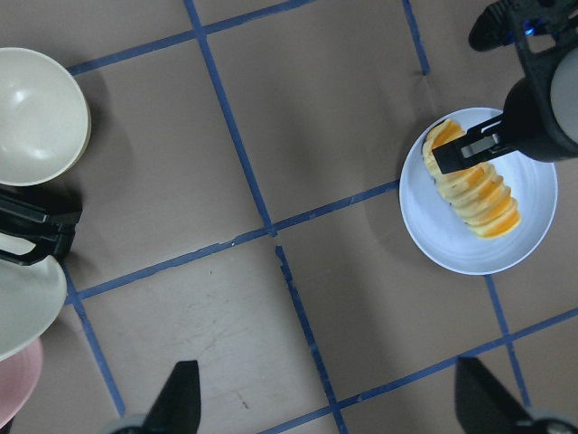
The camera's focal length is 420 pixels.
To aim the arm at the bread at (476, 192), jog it 19 cm right and 5 cm up.
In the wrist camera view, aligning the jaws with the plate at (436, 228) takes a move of 16 cm right and 0 cm up.
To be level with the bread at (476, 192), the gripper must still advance 32 cm.
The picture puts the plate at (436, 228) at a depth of 52 cm.
